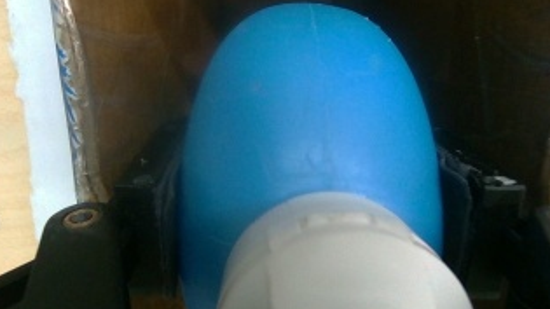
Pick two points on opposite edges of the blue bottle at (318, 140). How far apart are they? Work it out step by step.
Real span ≈ 5.6 cm
Edges: (182, 185), (423, 107)
Apparent span = √((423 - 182)² + (185 - 107)²) = 253 px
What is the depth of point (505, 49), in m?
0.09
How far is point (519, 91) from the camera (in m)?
0.09
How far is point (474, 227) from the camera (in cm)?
7.4
